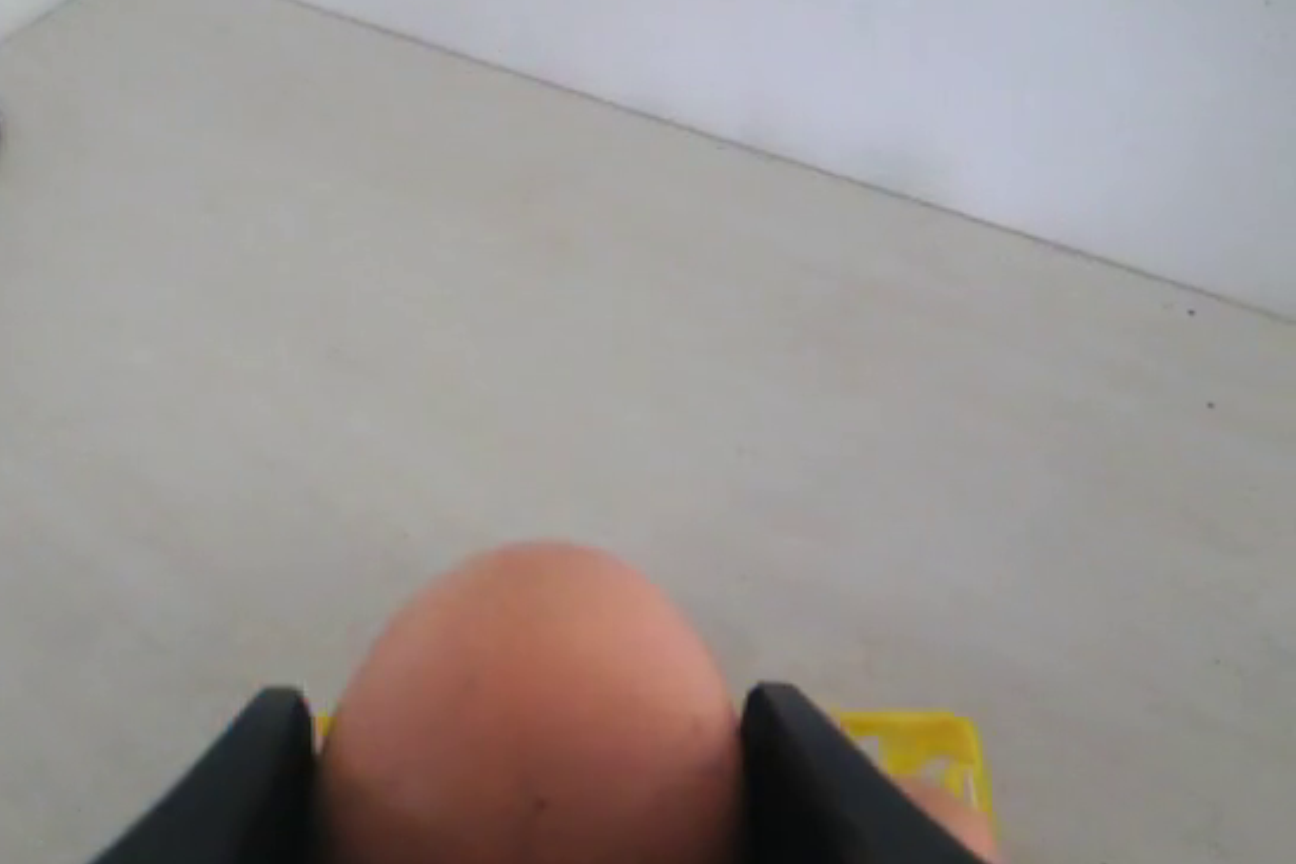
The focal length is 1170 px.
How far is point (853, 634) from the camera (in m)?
0.37
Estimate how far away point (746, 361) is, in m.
0.46
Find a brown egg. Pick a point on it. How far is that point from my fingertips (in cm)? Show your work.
Where the fingertips would meet: at (527, 770), depth ~ 12.0 cm
Brown egg: at (528, 803), depth ~ 9.5 cm
Ahead = object depth - fingertip depth = 9.5 - 12.0 = -2.5 cm
Right of the fingertips ~ 0.0 cm
Down from the fingertips ~ -0.4 cm
Distance = sqrt(ahead**2 + right**2 + down**2) = sqrt((-2.5)**2 + 0.0**2 + (-0.4)**2) = 2.5 cm
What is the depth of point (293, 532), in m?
0.43
